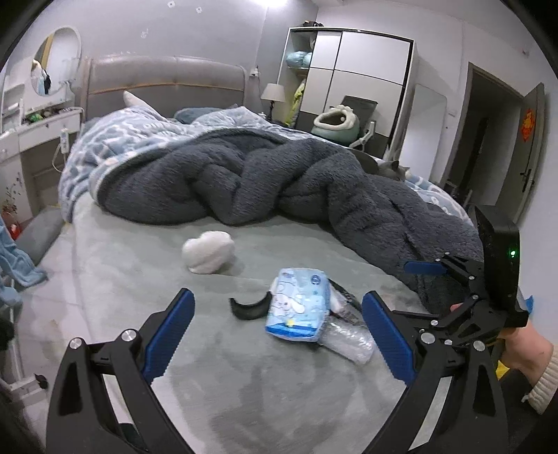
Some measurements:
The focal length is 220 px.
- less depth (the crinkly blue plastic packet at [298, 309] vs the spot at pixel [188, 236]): the crinkly blue plastic packet at [298, 309]
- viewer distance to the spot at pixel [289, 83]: 229.4 centimeters
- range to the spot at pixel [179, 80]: 125.9 centimeters
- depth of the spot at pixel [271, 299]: 24.2 centimeters
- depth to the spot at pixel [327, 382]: 17.4 centimeters
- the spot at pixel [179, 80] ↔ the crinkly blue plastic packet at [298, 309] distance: 183.6 centimeters
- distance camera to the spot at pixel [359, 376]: 18.1 centimeters
